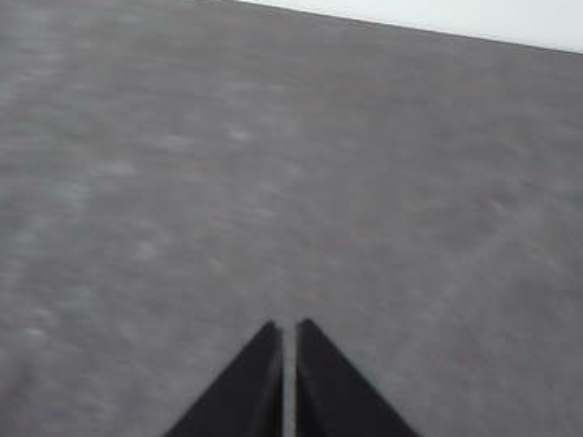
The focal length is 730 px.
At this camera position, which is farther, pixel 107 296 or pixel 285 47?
pixel 285 47

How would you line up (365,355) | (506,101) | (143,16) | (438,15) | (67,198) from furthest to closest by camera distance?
(438,15)
(143,16)
(506,101)
(67,198)
(365,355)

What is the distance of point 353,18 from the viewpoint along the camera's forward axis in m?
0.701

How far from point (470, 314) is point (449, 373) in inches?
1.72

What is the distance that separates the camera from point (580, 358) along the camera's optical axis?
33.7 cm

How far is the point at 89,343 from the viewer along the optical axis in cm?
30.2

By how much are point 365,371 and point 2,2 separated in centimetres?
47.7

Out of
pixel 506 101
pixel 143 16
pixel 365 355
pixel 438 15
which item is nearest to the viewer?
pixel 365 355

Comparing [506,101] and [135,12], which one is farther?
[135,12]

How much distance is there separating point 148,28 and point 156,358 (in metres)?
0.385

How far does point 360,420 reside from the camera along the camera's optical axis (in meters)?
0.090

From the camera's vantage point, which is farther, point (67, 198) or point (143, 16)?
point (143, 16)

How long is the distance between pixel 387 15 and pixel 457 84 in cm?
13.1

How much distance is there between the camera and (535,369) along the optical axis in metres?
0.327

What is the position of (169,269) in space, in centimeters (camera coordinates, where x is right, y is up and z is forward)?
(-5.8, -2.4, 34.9)

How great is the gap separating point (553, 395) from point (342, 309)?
3.79 inches

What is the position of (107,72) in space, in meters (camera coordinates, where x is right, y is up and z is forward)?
(-0.134, 0.107, 0.525)

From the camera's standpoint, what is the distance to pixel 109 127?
1.500 feet

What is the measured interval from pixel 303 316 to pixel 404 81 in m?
0.312

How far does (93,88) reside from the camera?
0.499 metres

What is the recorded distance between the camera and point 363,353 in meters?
0.320

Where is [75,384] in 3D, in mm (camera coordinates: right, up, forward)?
(-83, -63, 284)

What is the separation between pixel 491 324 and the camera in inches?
13.73
